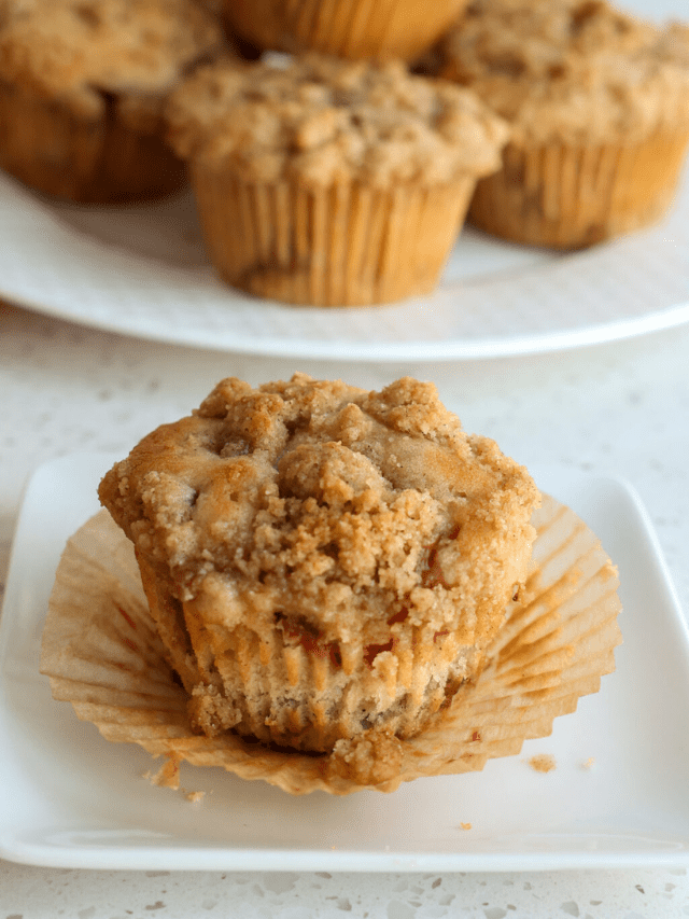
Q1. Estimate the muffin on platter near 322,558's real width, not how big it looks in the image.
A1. 0.073 m.

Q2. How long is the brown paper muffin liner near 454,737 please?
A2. 0.106 m.

